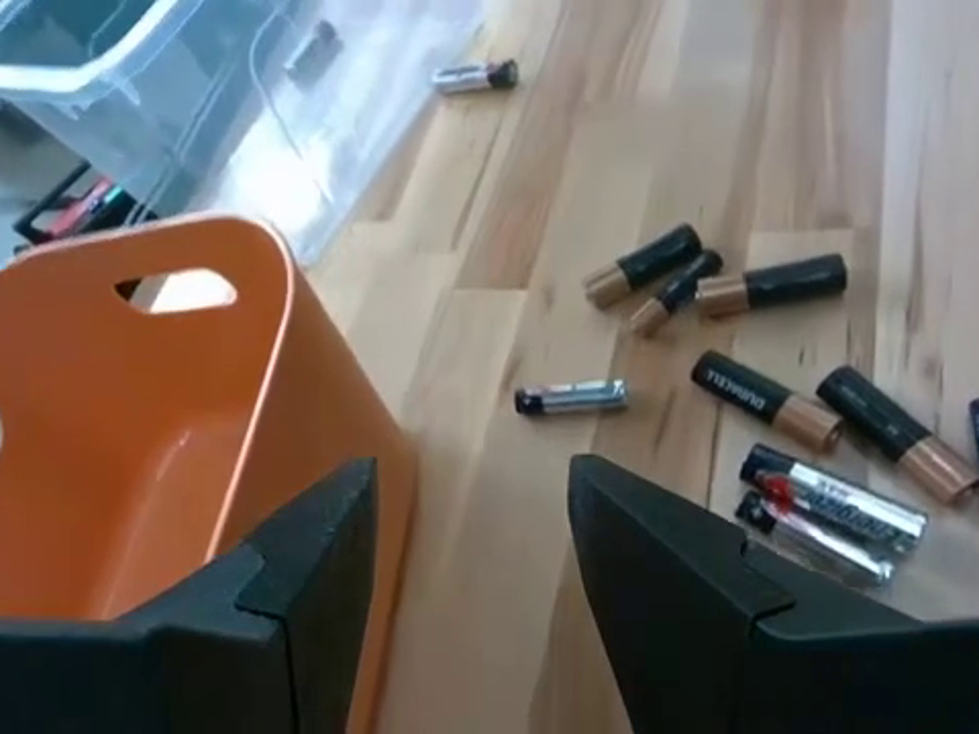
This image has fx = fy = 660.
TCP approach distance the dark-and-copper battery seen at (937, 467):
8 centimetres
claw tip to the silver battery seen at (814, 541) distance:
15 centimetres
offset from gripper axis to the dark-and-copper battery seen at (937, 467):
14 centimetres to the right, 4 centimetres down
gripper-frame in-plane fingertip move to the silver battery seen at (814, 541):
11 centimetres to the right, 6 centimetres down
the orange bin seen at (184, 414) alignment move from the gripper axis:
13 centimetres to the left, 8 centimetres down
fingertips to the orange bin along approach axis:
21 centimetres
